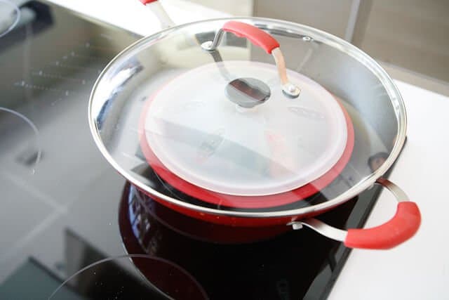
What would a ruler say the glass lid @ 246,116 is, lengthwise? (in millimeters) 329 mm
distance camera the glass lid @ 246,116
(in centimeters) 65.9 cm
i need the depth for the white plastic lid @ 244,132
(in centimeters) 64.7 cm
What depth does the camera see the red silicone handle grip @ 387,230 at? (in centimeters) 54.7 cm
